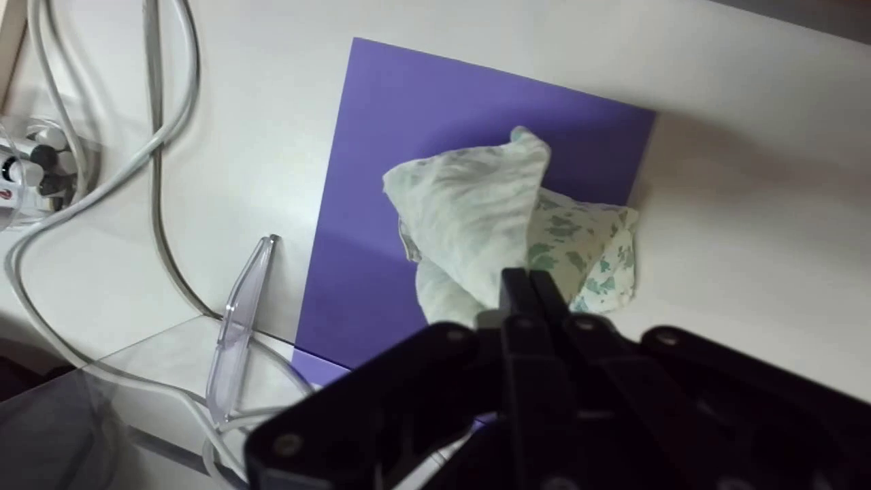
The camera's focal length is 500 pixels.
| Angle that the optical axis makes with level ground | 75° |
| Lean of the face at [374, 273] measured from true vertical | 89° |
